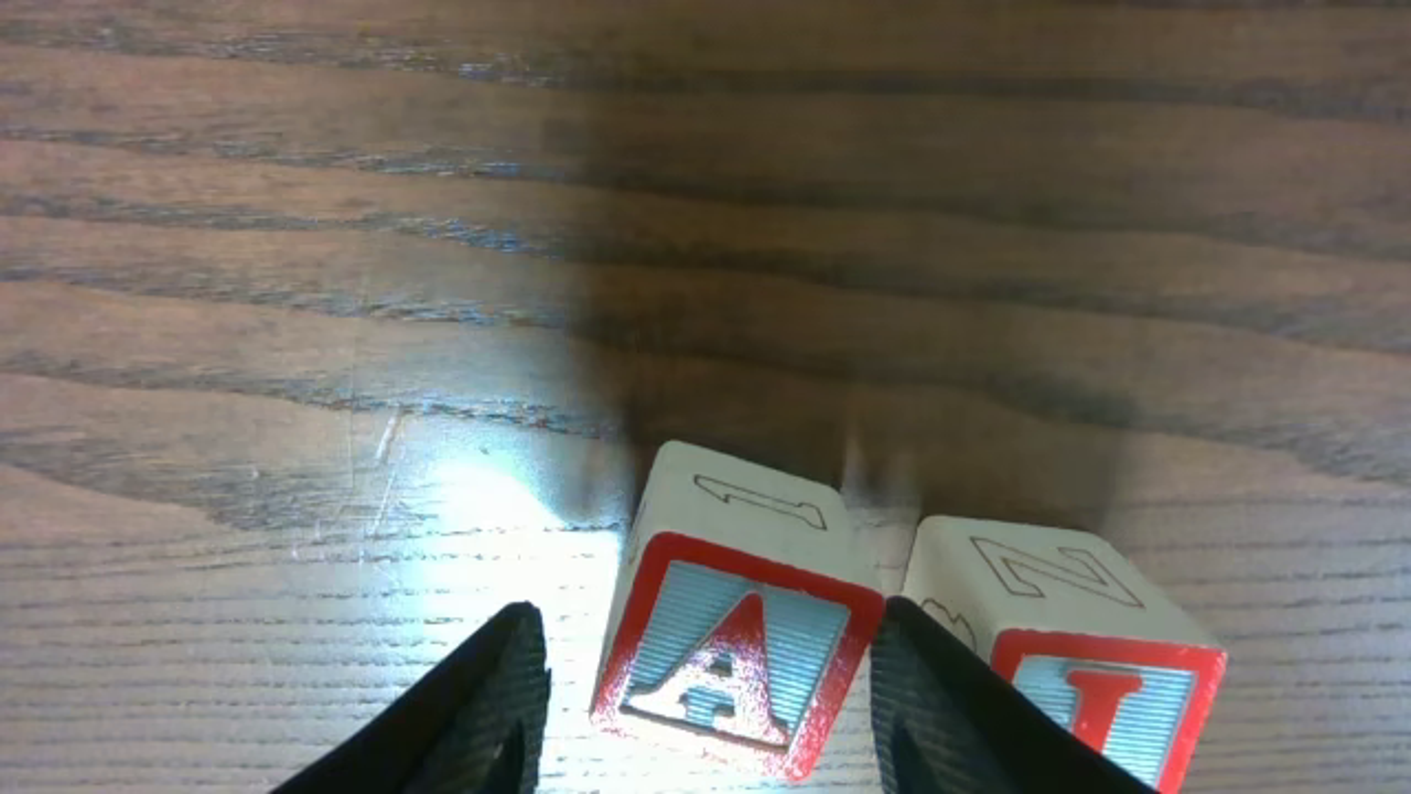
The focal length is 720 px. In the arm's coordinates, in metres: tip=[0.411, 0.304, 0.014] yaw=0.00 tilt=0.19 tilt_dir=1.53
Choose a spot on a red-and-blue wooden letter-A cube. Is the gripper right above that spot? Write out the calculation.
Red-and-blue wooden letter-A cube: at (717, 660)
Going straight down, the gripper lands at: (697, 656)
Offset right in the image: about 0.002 m
Offset up in the image: about 0.005 m
Image right, in the arm's axes = (cos(yaw), sin(yaw)) = (cos(0.00), sin(0.00)) = (1.000, 0.000)
Image up, in the arm's axes = (-sin(yaw), cos(yaw)) = (0.000, 1.000)
Move = offset right * image right + offset up * image up = 0.002 * (1.000, 0.000) + 0.005 * (0.000, 1.000) = (0.002, 0.005) m
Goal = tip + move = (0.411, 0.304) + (0.002, 0.005) = (0.413, 0.309) m
Length of the move = sqrt(0.002^2 + 0.005^2) = 0.005 m
Lined up (within 0.02 m)? 0.005 < 0.02, so yes
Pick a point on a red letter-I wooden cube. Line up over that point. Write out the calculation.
Red letter-I wooden cube: at (1094, 684)
Going straight down, the gripper lands at: (697, 656)
Offset right in the image: about 0.048 m
Offset up in the image: about 0.002 m
Image right, in the arm's axes = (cos(yaw), sin(yaw)) = (cos(0.00), sin(0.00)) = (1.000, 0.000)
Image up, in the arm's axes = (-sin(yaw), cos(yaw)) = (0.000, 1.000)
Move = offset right * image right + offset up * image up = 0.048 * (1.000, 0.000) + 0.002 * (0.000, 1.000) = (0.048, 0.002) m
Goal = tip + move = (0.411, 0.304) + (0.048, 0.002) = (0.459, 0.306) m
Length of the move = sqrt(0.048^2 + 0.002^2) = 0.048 m
Lined up to begin with (within 0.02 m)? 0.048 >= 0.02, so no
